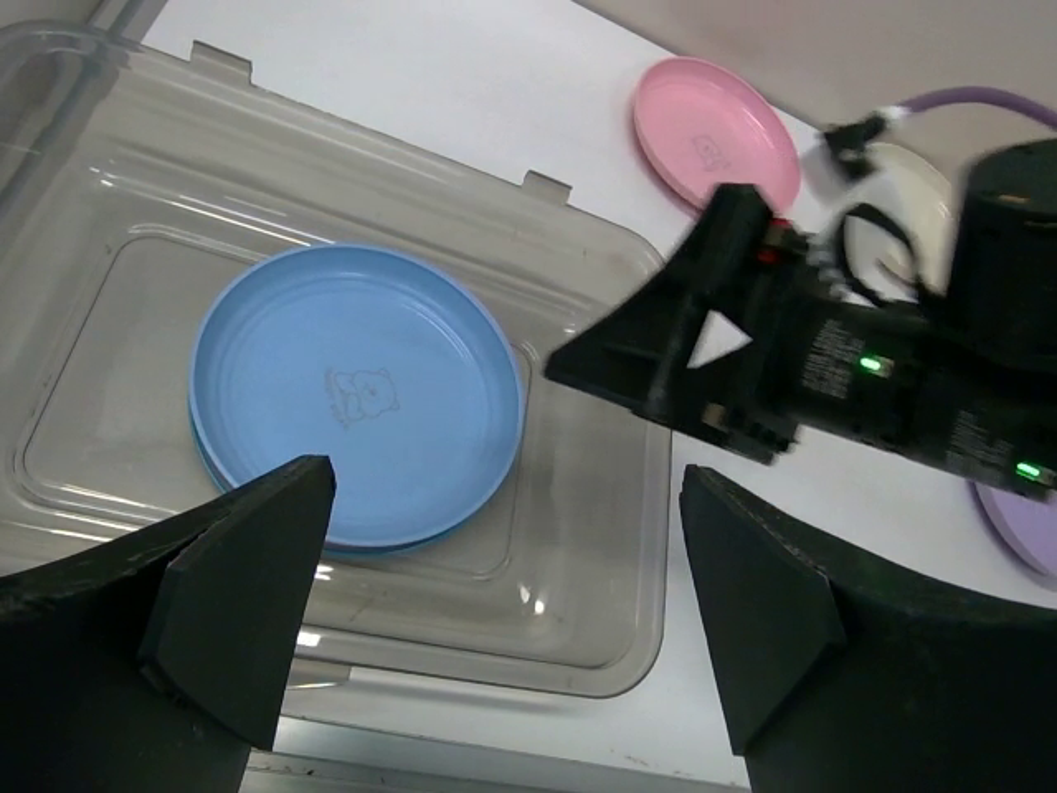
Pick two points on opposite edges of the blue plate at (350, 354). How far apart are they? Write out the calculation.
Real span ≈ 19.8 cm
Edge pixels: (210, 312), (504, 476)
Apparent span = √((504 - 210)² + (476 - 312)²) = 337 px
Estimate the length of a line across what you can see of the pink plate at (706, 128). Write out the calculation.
Real span ≈ 20.1 cm
Edge pixels: (646, 71), (784, 209)
Apparent span = √((784 - 646)² + (209 - 71)²) = 195 px
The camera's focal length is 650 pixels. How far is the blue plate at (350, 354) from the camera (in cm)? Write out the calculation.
Depth = focal length · real span / apparent span = 650 · 19.8 / 337 = 38.2 cm
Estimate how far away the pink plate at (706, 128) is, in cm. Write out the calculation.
Depth = focal length · real span / apparent span = 650 · 20.1 / 195 = 67.0 cm
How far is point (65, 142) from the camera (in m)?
0.413
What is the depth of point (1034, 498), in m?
0.227
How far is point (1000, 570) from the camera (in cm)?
61.1
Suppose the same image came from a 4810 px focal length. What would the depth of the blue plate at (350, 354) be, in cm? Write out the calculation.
Depth = focal length · real span / apparent span = 4810 · 19.8 / 337 = 282.6 cm
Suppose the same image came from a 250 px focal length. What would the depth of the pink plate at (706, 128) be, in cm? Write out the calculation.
Depth = focal length · real span / apparent span = 250 · 20.1 / 195 = 25.8 cm
